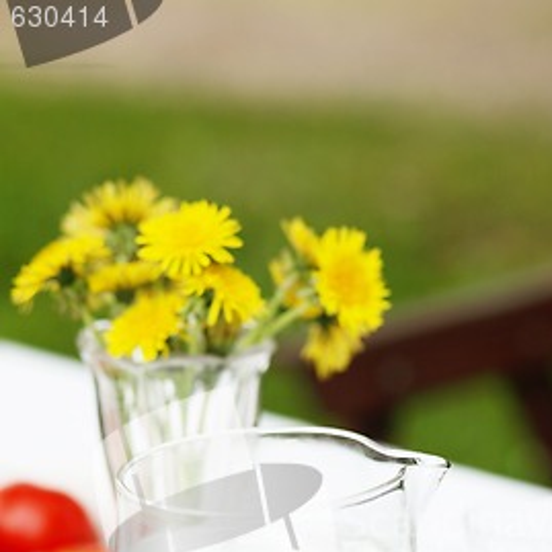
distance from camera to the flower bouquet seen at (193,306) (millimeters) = 1148
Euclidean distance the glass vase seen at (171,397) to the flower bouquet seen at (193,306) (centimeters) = 5
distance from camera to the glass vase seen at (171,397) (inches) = 47
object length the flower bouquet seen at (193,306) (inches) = 6
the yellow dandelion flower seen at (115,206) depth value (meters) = 1.18
